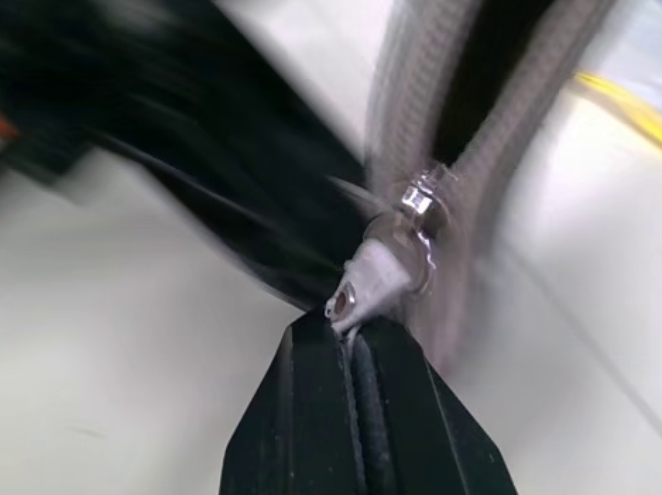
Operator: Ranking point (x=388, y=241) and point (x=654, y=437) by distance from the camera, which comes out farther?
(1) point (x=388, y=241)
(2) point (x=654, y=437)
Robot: 2
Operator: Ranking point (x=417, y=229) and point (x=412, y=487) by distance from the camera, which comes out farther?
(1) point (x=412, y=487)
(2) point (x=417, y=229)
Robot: 2
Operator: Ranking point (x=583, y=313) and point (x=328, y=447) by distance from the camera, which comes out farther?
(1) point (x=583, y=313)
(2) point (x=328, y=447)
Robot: 1
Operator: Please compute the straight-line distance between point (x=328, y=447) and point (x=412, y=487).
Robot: 0.4 inches
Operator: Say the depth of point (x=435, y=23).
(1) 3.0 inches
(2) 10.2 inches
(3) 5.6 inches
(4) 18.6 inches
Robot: 1
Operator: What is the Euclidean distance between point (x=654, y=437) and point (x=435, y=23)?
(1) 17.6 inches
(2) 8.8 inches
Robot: 2
